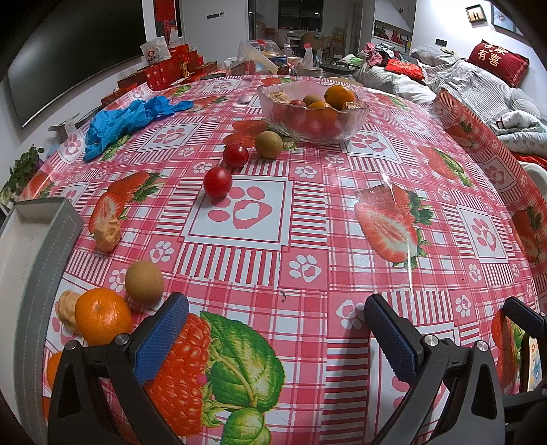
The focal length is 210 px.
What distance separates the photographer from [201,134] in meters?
0.23

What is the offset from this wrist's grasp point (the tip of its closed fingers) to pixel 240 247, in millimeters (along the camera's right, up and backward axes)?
(-23, 26, -5)

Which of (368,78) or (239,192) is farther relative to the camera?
(368,78)

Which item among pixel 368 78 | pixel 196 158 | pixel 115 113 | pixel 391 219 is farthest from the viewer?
pixel 368 78

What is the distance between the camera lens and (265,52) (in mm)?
754

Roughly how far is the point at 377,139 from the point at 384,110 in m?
0.16

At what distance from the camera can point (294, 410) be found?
0.256 ft

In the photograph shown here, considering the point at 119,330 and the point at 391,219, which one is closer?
the point at 119,330

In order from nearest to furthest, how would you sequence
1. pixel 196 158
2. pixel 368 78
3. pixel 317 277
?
pixel 317 277 < pixel 196 158 < pixel 368 78

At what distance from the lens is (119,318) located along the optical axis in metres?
0.08

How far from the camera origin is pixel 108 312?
80 millimetres

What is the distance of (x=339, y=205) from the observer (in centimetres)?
15.8

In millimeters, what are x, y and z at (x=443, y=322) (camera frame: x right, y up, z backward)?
(113, -59, -99)

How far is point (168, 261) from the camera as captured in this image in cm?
12.8

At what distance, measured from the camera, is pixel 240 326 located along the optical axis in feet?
0.35

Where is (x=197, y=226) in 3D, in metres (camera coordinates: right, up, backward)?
(-0.056, 0.005, -0.145)

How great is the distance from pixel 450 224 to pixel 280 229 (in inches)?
6.40

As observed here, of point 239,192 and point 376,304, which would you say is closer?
point 376,304

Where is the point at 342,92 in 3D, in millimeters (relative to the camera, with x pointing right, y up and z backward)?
(79, 169, -201)

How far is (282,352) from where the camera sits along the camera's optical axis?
0.10 metres

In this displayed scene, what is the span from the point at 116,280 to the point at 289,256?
12.5 centimetres

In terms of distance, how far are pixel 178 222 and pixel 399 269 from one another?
0.16 m

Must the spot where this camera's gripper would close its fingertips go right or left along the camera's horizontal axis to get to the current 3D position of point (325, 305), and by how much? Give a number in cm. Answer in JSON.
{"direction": "right", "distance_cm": 2.9}

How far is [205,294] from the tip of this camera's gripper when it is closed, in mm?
43

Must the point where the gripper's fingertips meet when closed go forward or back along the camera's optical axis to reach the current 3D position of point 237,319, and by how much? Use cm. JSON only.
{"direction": "back", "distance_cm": 2.3}

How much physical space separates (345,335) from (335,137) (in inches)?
7.29

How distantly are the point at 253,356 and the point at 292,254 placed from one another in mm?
66
